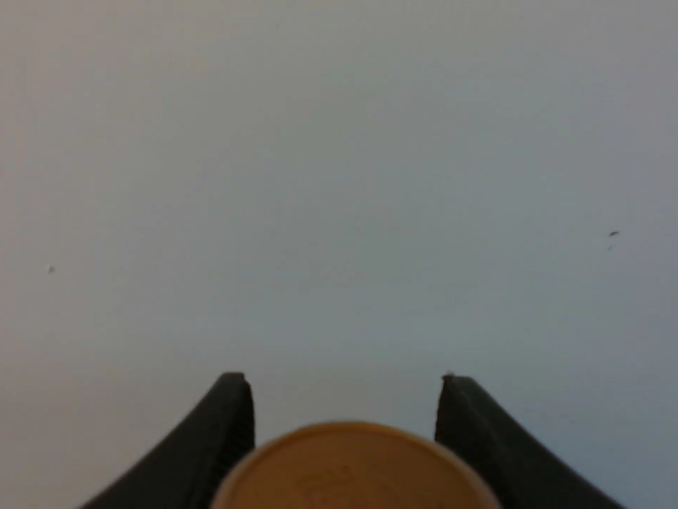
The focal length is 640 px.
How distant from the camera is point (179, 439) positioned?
0.090 meters

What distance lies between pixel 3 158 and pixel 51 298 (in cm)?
5.8

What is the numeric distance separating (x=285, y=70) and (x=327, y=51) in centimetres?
1.7

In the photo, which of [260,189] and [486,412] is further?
[260,189]

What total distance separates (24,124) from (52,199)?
0.028 m

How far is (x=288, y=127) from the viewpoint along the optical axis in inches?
9.63

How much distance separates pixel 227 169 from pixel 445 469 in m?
0.179

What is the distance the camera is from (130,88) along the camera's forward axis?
22.7cm

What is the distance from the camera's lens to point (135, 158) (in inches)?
9.34

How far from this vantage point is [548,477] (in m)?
0.081

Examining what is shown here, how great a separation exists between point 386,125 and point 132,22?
9.8 cm

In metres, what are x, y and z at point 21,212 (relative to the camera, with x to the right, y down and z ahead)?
(-0.117, -0.016, 0.236)

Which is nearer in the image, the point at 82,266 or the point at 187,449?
the point at 187,449

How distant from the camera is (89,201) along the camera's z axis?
0.240m

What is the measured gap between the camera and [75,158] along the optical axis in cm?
23.3

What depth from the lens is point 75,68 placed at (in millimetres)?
221

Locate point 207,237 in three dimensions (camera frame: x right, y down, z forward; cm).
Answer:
(-5.2, -0.7, 25.4)

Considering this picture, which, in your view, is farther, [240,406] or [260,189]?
[260,189]

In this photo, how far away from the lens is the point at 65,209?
239 millimetres

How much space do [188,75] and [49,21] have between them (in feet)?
0.156

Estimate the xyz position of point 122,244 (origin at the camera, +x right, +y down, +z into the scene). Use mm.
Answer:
(-85, -4, 249)
